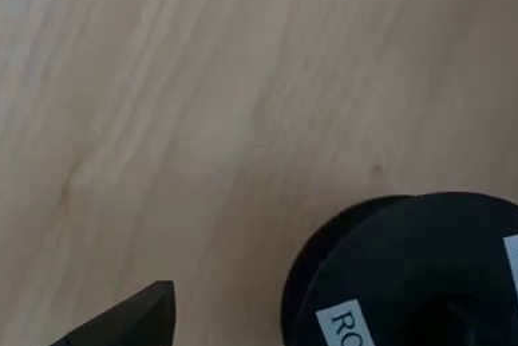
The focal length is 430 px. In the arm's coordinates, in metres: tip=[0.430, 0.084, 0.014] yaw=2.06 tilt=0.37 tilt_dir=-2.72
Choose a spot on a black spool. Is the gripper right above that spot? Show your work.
Black spool: pixel (437, 335)
Spot straight below the gripper: (297, 300)
Error right in the image ~ 0.027 m
Error up in the image ~ -0.005 m
Image right, in the arm's axes = (cos(yaw), sin(yaw)) = (cos(2.06), sin(2.06)) = (-0.470, 0.883)
Image up, in the arm's axes = (-sin(yaw), cos(yaw)) = (-0.883, -0.470)
Move = error right * image right + error up * image up = 0.027 * (-0.470, 0.883) + (-0.005) * (-0.883, -0.470) = (-0.008, 0.026) m
Target = tip + move = (0.430, 0.084) + (-0.008, 0.026) = (0.422, 0.110) m
Length of the move = sqrt((-0.008)**2 + 0.026**2) = 0.027 m
Lined up (within 0.02 m)? 0.027 >= 0.02, so no
